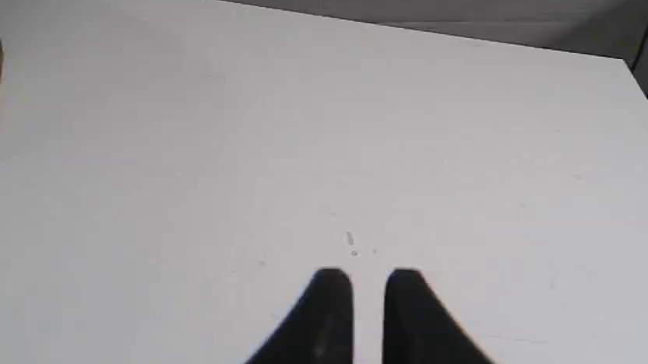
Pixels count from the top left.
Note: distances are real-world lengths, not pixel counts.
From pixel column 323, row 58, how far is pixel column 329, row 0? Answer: 0.619 m.
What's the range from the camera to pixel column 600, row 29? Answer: 1.232 m.
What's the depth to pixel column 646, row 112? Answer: 0.572 m.
